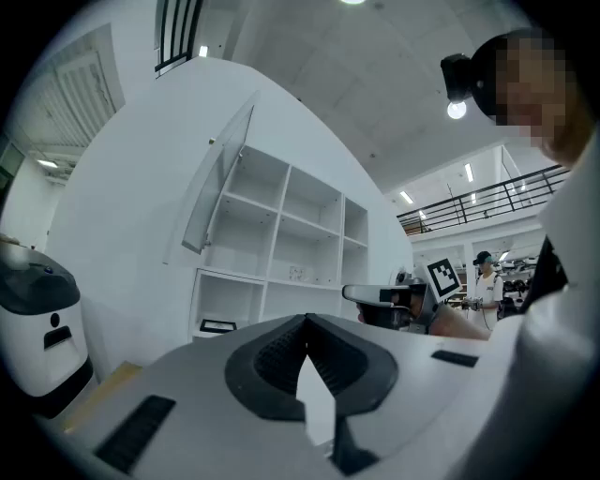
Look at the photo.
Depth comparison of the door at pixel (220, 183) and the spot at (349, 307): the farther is the spot at (349, 307).
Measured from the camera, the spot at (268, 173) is 83.4 cm away.
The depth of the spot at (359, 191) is 146.3 cm.
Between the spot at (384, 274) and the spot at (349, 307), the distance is 69.7 cm.
